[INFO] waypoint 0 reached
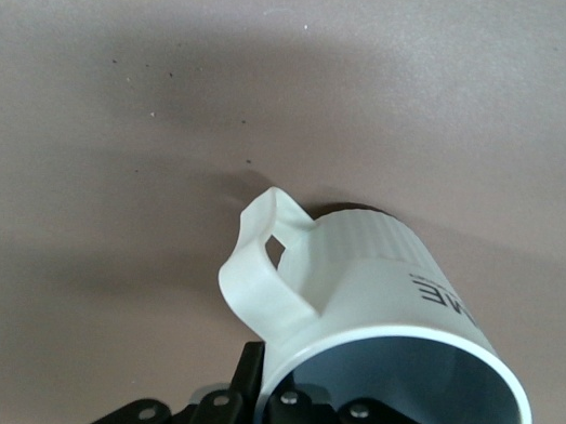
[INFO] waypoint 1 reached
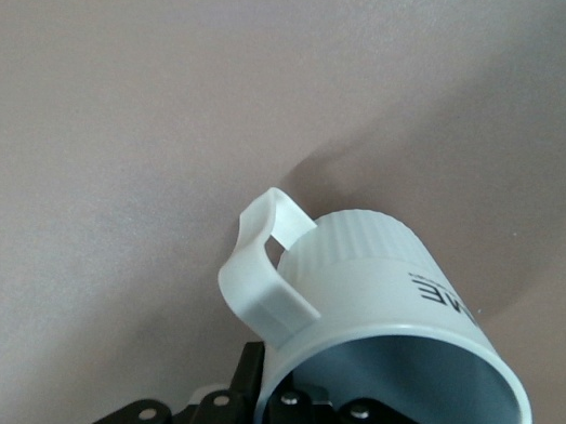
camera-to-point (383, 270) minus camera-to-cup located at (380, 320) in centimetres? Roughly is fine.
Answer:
3 centimetres.
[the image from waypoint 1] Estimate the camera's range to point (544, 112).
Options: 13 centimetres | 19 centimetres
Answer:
19 centimetres
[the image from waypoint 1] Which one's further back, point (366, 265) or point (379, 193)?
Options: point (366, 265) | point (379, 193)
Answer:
point (379, 193)
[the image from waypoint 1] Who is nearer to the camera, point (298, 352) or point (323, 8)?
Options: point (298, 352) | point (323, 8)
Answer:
point (298, 352)
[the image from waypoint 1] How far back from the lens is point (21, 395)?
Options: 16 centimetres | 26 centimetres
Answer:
26 centimetres
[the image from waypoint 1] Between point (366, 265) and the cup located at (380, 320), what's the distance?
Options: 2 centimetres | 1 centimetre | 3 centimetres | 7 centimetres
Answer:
3 centimetres
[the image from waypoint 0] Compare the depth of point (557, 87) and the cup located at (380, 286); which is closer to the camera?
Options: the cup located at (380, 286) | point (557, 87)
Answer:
the cup located at (380, 286)
